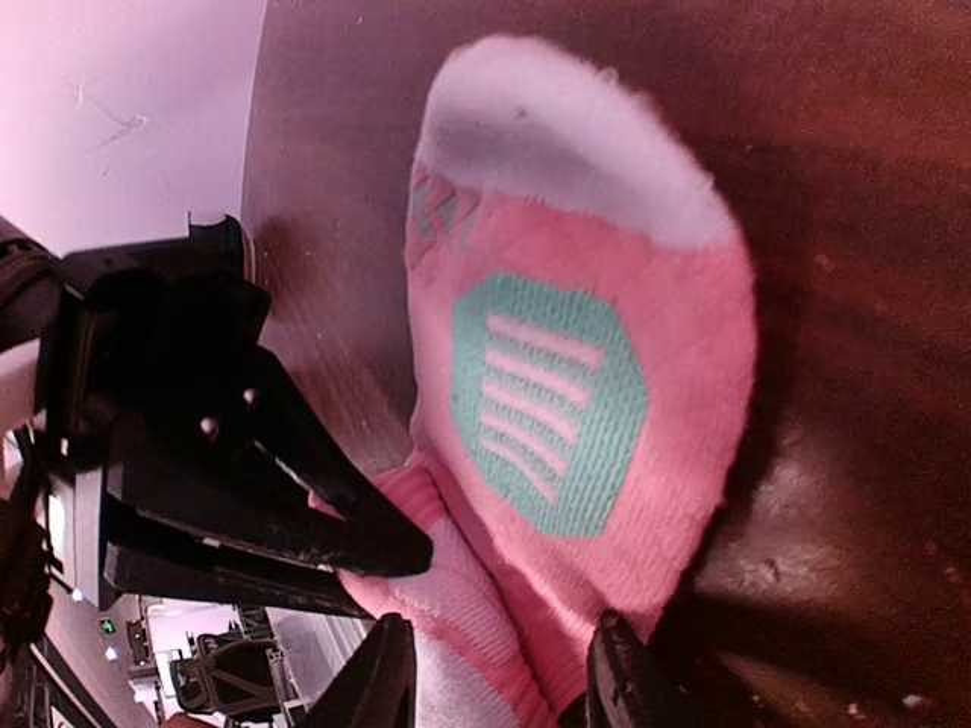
Q: Estimate depth: the sock @ (581, 307). Use centimetres. Leave out the unit.
A: 8.5
Q: With depth held fixed, what translation aligns the gripper with the sock @ (581, 307) in centimetres?
A: right: 1.3, then up: 6.1
